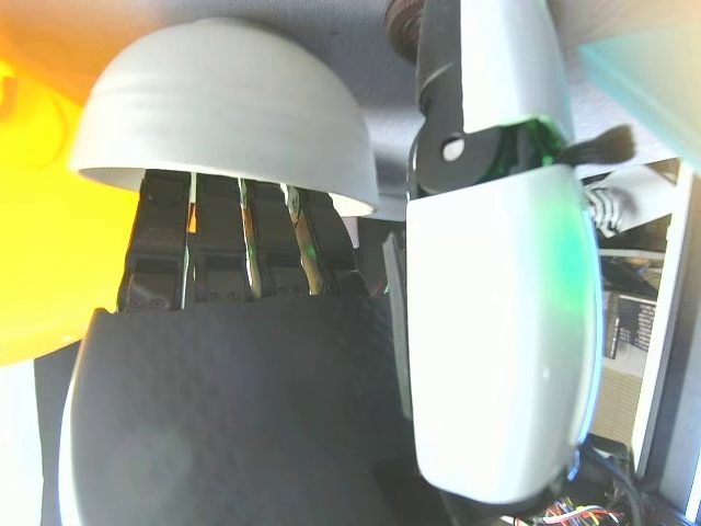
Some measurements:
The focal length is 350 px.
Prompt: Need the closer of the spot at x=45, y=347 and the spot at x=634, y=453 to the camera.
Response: the spot at x=45, y=347

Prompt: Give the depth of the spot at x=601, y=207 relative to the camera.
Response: 1044mm

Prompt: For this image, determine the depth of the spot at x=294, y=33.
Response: 123mm

